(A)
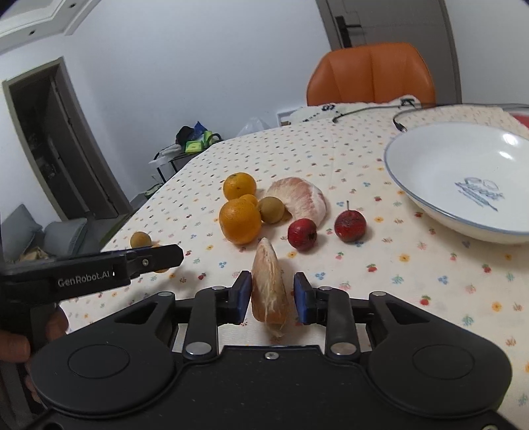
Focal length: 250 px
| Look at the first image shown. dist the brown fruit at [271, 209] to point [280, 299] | 12.1 centimeters |
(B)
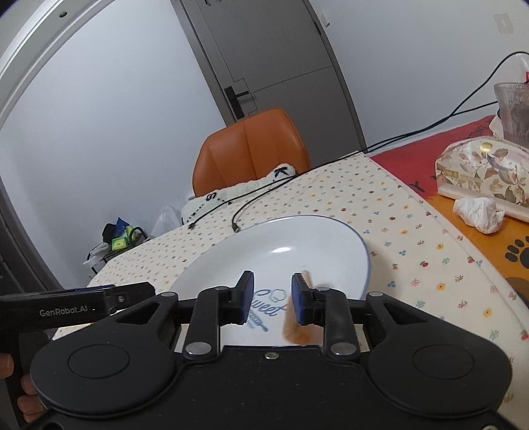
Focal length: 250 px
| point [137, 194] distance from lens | 176.2 centimeters |
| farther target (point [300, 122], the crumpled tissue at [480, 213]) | point [300, 122] |
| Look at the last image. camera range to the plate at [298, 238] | 27.4 centimeters |
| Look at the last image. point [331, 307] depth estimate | 8.3 centimeters |
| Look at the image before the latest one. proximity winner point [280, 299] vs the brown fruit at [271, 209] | point [280, 299] |
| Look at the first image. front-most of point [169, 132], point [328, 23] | point [328, 23] |
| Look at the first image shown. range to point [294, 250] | 20.5 centimeters |
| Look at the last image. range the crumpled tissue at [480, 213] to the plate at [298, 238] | 20.4 centimeters |
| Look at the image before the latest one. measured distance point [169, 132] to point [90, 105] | 111.1 centimeters |
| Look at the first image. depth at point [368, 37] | 118.3 centimeters |
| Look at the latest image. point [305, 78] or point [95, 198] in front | point [305, 78] |
